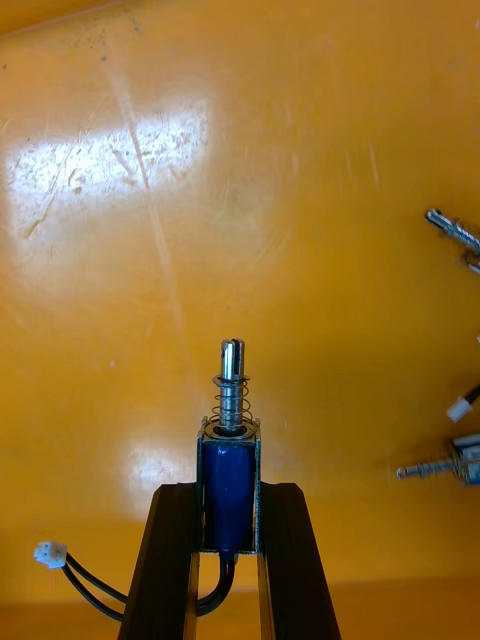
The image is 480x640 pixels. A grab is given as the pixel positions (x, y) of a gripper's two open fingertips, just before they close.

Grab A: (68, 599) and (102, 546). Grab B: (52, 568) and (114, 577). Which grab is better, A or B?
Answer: A

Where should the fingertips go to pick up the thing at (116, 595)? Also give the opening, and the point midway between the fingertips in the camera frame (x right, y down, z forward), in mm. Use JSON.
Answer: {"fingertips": [[70, 592], [97, 553]], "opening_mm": 34, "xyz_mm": [-78, 139, 206]}

